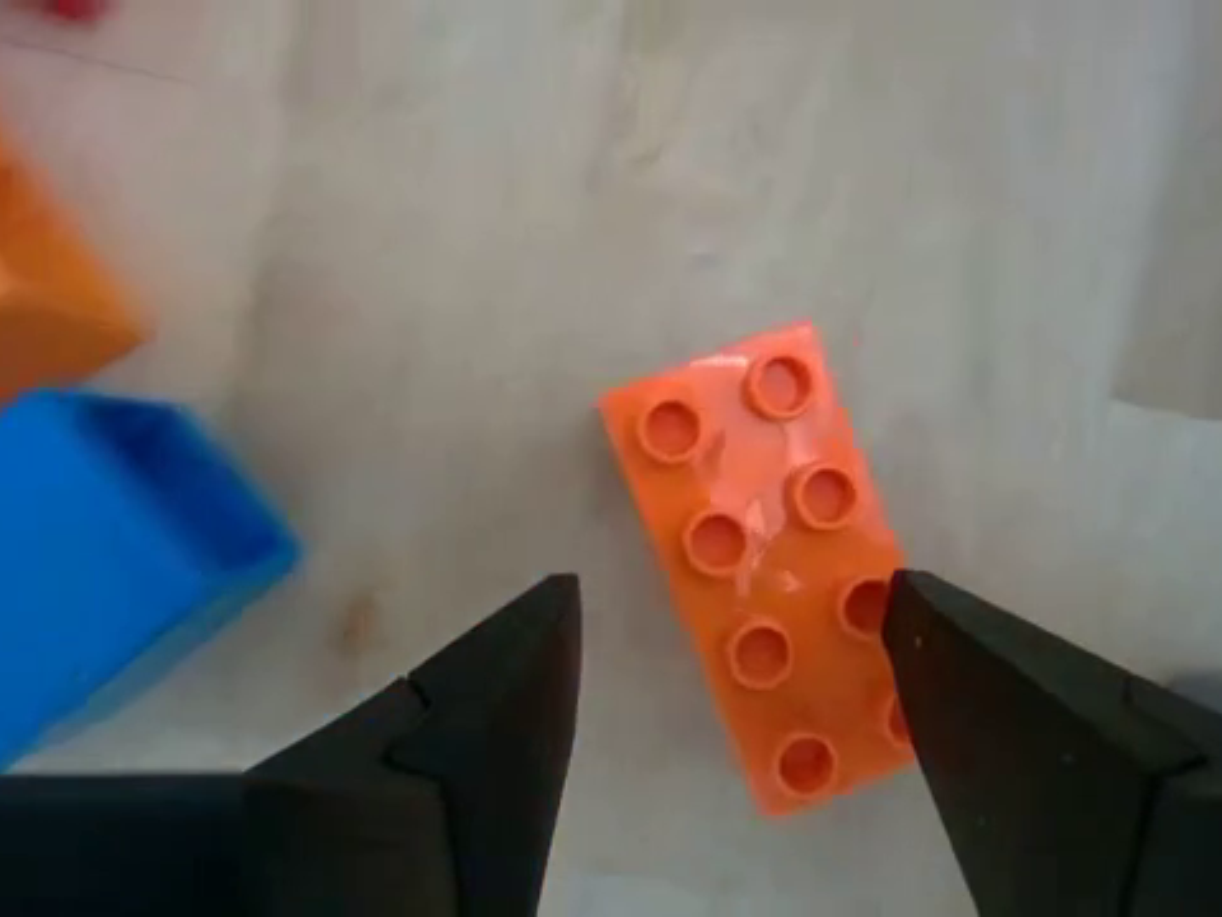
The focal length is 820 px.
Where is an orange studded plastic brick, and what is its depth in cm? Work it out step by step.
Pixel: (731, 434)
Opposite edges: (702, 359), (865, 779)
Size in the image = √((865 - 702)² + (779 - 359)²) = 451 px
Physical size ≈ 6.3 cm
Distance = focal length · physical size / size in the image = 820 · 6.3 / 451 = 11.5 cm
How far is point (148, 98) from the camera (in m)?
0.12
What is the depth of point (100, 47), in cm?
12.0
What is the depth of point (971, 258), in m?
0.13
